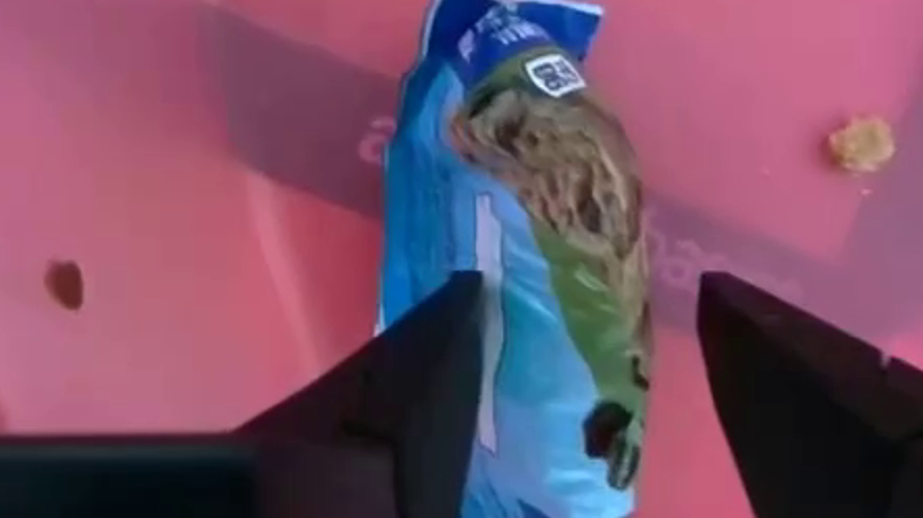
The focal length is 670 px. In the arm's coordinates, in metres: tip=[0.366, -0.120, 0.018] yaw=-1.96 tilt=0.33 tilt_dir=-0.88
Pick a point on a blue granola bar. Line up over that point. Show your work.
Blue granola bar: pixel (522, 250)
Spot straight below the gripper: (593, 297)
Error right in the picture: about -0.013 m
Error up in the picture: about 0.010 m
Picture right, in the arm's axes = (cos(yaw), sin(yaw)) = (cos(-1.96), sin(-1.96)) = (-0.379, -0.925)
Picture up, in the arm's axes = (-sin(yaw), cos(yaw)) = (0.925, -0.379)
Move = error right * picture right + error up * picture up = -0.013 * (-0.379, -0.925) + 0.010 * (0.925, -0.379) = (0.014, 0.008) m
New position = tip + move = (0.366, -0.120) + (0.014, 0.008) = (0.380, -0.112) m
Distance to move = sqrt(0.014^2 + 0.008^2) = 0.016 m
Lined up before moving (within 0.02 m)? 0.016 < 0.02, so yes
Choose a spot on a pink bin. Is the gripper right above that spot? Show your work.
Pink bin: pixel (113, 55)
Spot straight below the gripper: (593, 297)
Error right in the picture: about -0.079 m
Error up in the picture: about 0.041 m
Picture right, in the arm's axes = (cos(yaw), sin(yaw)) = (cos(-1.96), sin(-1.96)) = (-0.379, -0.925)
Picture up, in the arm's axes = (-sin(yaw), cos(yaw)) = (0.925, -0.379)
Move = error right * picture right + error up * picture up = -0.079 * (-0.379, -0.925) + 0.041 * (0.925, -0.379) = (0.068, 0.058) m
New position = tip + move = (0.366, -0.120) + (0.068, 0.058) = (0.434, -0.062) m
Distance to move = sqrt(0.068^2 + 0.058^2) = 0.089 m
Lined up (within 0.02 m)? 0.089 >= 0.02, so no
